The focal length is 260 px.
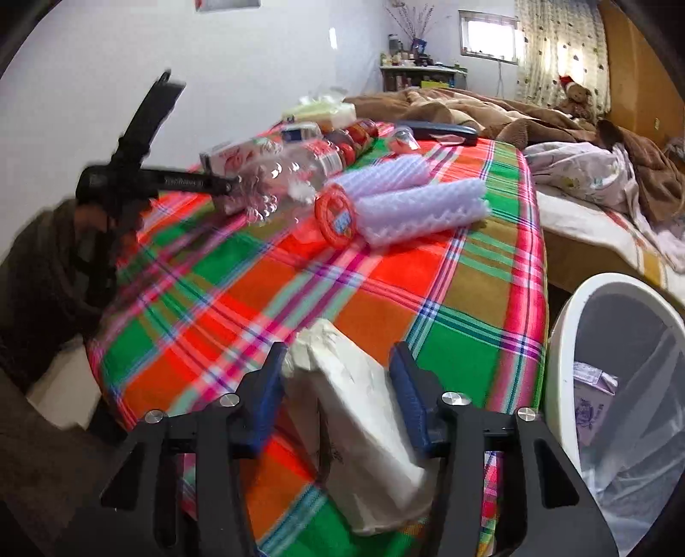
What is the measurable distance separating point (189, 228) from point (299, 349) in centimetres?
23.3

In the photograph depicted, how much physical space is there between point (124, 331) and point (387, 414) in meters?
0.20

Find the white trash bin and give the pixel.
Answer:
(570, 317)

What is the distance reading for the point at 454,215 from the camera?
7.21 inches

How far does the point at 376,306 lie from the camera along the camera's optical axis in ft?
0.51

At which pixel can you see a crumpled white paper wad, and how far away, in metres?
[355, 411], 0.082 metres

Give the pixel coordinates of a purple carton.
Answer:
[593,394]

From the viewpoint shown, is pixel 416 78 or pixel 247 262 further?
pixel 416 78

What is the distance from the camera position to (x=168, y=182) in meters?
0.16

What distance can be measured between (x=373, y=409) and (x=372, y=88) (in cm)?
250.4

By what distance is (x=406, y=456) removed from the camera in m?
0.07

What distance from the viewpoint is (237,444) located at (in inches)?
2.38

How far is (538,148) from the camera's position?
424 millimetres

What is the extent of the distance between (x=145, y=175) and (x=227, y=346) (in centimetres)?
13.9

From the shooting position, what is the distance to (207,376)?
133mm

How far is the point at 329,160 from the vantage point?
0.23 m

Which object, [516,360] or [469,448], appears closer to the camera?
[469,448]

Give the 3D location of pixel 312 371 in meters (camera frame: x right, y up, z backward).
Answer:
(-0.009, -0.032, -0.095)

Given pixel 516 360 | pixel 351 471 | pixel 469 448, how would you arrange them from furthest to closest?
pixel 516 360, pixel 351 471, pixel 469 448

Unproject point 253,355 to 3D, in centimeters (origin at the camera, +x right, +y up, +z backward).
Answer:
(-4.7, -4.0, -14.1)
